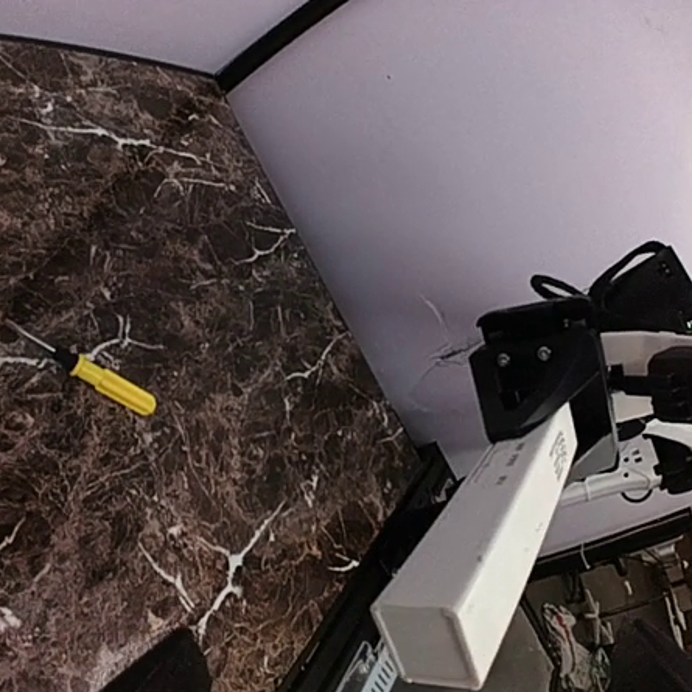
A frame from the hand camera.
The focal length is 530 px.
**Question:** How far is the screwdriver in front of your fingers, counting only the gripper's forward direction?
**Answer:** about 282 millimetres

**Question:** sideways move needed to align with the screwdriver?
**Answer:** left 236 millimetres

